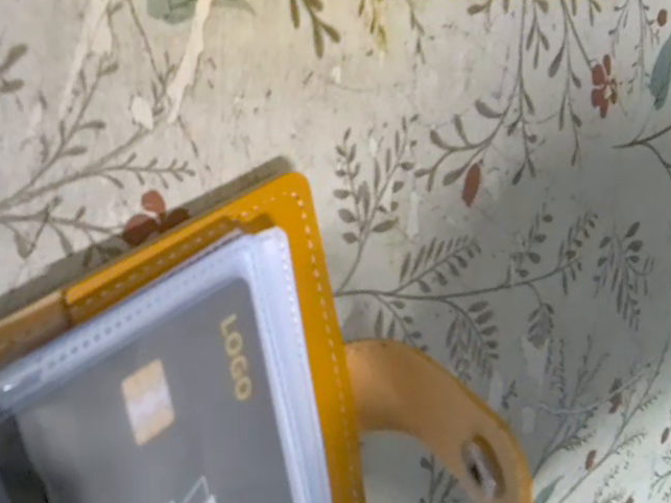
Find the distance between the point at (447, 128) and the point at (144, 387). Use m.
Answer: 0.109 metres.
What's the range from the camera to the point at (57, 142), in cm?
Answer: 10.3 centimetres.
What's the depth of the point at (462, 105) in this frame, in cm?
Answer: 19.3 centimetres.
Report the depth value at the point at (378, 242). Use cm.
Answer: 17.0 centimetres.
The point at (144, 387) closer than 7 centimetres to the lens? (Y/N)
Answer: N.
